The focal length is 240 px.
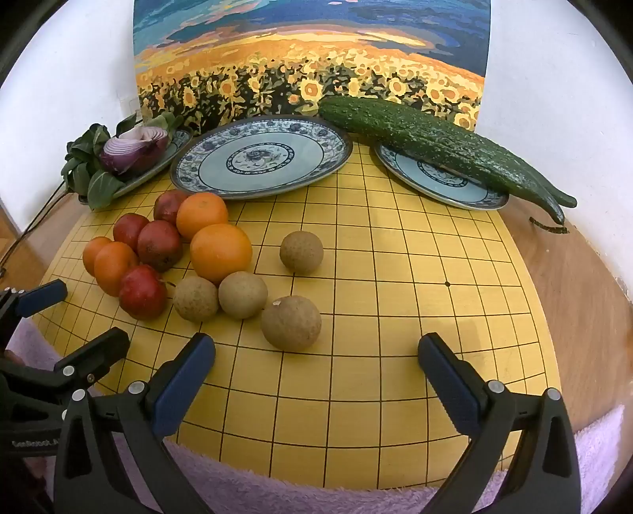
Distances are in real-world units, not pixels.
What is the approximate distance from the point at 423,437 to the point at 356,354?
0.055 metres

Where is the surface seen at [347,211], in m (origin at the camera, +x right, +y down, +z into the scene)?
(0.022, -0.039, 0.175)

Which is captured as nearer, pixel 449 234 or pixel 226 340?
pixel 226 340

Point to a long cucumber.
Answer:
[443,142]

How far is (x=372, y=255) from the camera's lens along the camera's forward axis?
0.149m

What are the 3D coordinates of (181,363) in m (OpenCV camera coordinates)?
(-0.051, 0.037, 0.075)

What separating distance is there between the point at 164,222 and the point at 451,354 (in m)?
0.170

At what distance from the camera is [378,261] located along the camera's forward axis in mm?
147

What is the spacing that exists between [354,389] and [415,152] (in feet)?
0.675

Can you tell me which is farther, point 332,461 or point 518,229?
point 518,229

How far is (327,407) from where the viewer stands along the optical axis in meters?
0.096

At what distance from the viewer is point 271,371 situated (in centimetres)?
10.6

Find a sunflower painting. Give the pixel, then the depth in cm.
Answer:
(308, 60), 21.1 cm

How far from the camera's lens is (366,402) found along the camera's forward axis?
0.097 meters

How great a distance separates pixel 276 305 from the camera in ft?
0.336

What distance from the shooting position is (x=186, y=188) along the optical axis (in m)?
0.172

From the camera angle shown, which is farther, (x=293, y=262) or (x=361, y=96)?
(x=361, y=96)

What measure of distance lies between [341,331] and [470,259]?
0.107 m

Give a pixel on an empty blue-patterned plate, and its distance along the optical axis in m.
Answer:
(316, 165), 0.203 m

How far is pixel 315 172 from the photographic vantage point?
0.192 m
